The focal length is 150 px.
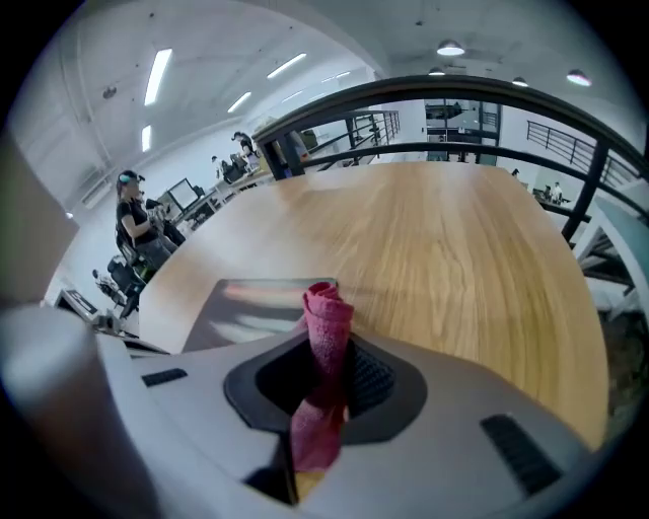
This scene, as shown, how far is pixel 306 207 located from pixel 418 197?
0.816ft

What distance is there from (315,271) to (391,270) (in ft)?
0.327

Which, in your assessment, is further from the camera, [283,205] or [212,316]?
[283,205]

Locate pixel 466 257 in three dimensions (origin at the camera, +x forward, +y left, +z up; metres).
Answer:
(0.147, -0.169, -0.006)

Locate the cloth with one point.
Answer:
[327, 317]

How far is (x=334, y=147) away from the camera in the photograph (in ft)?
4.729

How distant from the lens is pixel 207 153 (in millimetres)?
3545

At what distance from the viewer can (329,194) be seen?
37.7 cm

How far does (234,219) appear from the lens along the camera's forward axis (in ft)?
1.615

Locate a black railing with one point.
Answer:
(477,92)

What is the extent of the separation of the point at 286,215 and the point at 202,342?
1.024 ft

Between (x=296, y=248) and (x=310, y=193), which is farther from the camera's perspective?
(x=310, y=193)

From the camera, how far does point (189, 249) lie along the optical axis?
46.6 cm

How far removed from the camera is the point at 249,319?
18.0cm

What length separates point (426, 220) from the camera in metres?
0.212

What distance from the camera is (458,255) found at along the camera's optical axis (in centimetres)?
15.3

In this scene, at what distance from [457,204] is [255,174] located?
1532mm

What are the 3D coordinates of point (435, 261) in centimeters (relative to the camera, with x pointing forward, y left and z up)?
(16.1, -12.9, -1.0)

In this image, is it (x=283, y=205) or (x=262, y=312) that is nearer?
(x=262, y=312)
